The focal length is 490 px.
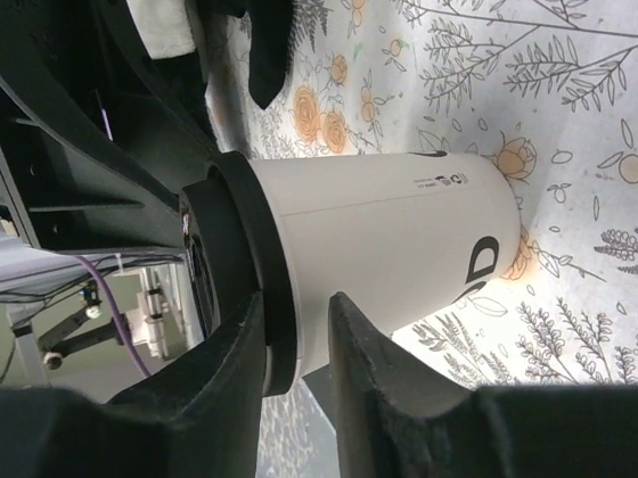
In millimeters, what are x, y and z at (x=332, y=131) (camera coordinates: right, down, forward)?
(8, -71, 326)

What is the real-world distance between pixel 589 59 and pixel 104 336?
1608 mm

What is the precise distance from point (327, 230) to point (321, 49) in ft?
0.655

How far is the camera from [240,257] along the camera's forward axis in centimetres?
14.6

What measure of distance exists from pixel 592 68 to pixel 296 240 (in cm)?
11.4

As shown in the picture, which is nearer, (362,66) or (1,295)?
(362,66)

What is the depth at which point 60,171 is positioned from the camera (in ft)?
0.671

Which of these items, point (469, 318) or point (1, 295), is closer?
point (469, 318)

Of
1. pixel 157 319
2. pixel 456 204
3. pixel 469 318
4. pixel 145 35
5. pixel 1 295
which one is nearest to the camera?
pixel 456 204

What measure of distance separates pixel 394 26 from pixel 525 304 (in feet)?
0.486

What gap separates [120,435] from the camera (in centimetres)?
3.7

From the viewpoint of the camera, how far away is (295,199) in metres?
0.155

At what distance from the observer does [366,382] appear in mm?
78

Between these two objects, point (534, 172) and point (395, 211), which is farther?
point (534, 172)

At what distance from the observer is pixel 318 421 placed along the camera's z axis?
1.491 ft

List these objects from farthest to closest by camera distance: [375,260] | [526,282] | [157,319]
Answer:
[157,319], [526,282], [375,260]

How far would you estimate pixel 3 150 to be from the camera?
0.186 metres

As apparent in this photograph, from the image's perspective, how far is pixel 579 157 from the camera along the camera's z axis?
17.6cm

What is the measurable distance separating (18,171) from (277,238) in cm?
12.2

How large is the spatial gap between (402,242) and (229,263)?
61 mm

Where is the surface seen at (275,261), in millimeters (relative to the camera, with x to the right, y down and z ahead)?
(-13, 7, 144)

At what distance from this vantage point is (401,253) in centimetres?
17.0

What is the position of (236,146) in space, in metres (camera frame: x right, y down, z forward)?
(-0.085, -0.095, 0.502)
